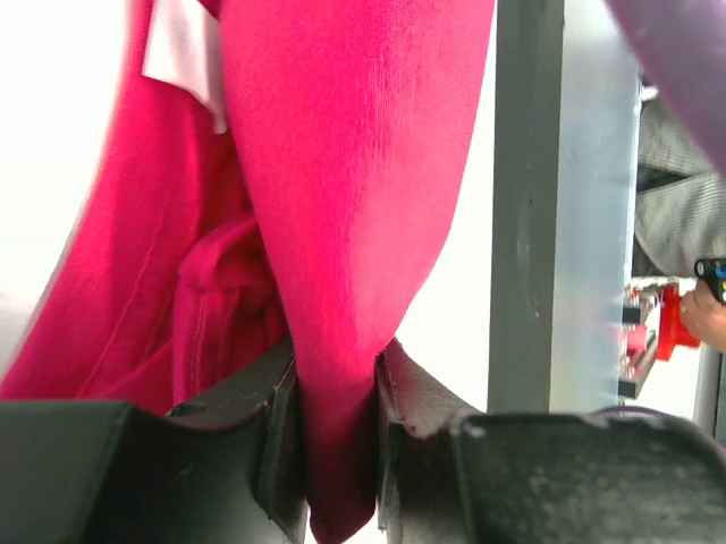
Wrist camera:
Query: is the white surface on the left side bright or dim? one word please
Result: bright
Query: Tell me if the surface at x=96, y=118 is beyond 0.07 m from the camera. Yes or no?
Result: yes
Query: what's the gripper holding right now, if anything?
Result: it's pinching a piece of bright pinkish-red fabric.
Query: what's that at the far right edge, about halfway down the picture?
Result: a person's hand holding something black
